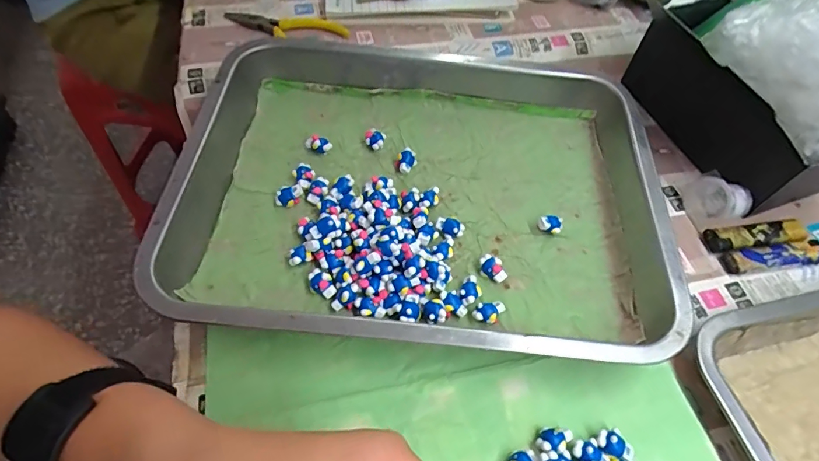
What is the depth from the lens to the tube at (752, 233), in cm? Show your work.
Edges: (702, 242), (818, 227)
Real size across the line of sight ≈ 9.4 cm
Size in the image = √((818 - 702)² + (242 - 227)²) = 117 px
Focal length ≈ 450 px
Depth = focal length × real size / size in the image = 450 × 9.4 / 117 = 36.2 cm
